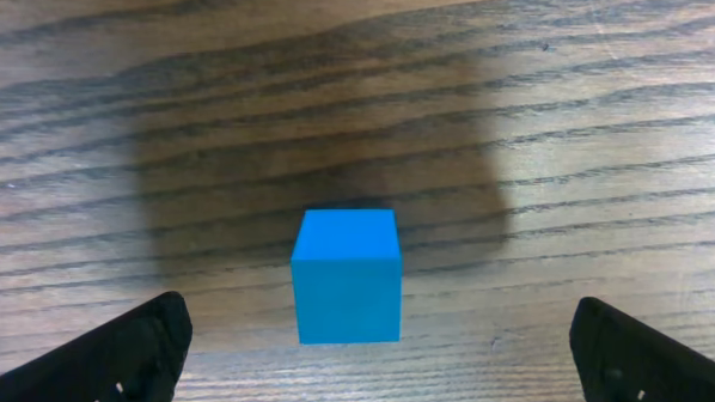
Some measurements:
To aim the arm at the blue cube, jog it 0.8cm to the left and 1.9cm up.
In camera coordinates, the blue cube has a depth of 9.1cm.
